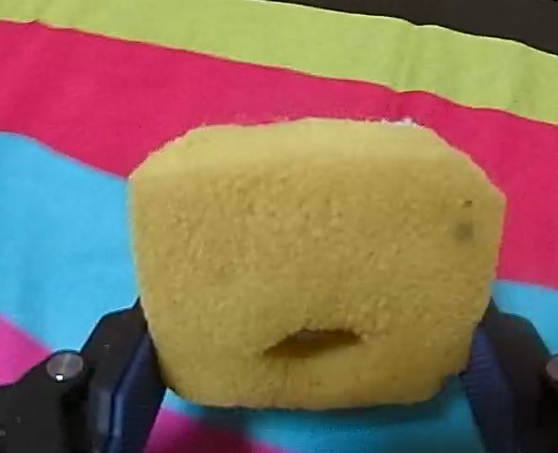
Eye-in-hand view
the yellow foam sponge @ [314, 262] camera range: 91 mm
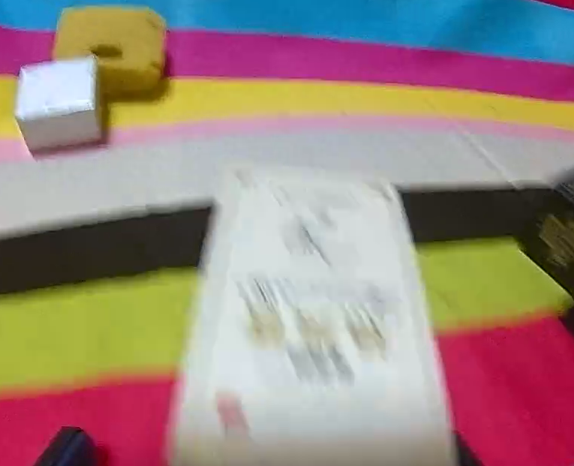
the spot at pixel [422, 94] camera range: 328 mm
